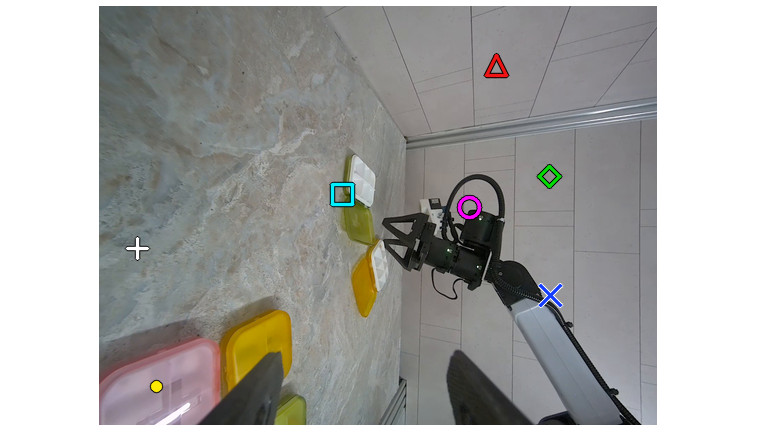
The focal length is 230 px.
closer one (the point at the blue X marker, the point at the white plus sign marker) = point at the white plus sign marker
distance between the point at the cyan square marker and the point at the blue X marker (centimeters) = 59.5
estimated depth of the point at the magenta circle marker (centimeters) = 71.0
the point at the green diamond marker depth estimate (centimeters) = 64.2
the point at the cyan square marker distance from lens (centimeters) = 38.1
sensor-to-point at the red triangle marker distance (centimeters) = 47.6
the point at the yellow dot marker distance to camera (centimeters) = 14.5
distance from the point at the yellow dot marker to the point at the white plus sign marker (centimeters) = 8.9
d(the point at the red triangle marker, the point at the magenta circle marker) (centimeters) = 34.5
